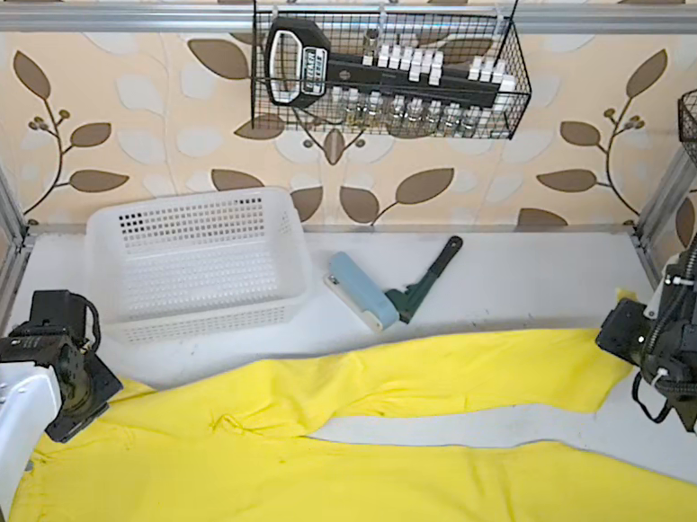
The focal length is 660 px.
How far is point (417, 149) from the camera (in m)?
1.14
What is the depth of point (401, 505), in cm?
90.5
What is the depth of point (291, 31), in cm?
82.6
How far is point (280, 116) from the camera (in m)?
1.11
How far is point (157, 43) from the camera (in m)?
0.98
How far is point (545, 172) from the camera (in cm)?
116.7
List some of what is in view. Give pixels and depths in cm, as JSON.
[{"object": "white plastic basket", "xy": [170, 264], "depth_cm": 118.0}, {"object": "black socket set rail", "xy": [301, 66], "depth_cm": 86.5}, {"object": "green pipe wrench", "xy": [408, 299], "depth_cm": 111.5}]
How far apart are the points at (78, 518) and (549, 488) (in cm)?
64.1
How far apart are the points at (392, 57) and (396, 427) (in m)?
0.51
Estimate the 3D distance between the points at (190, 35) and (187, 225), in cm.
32.1
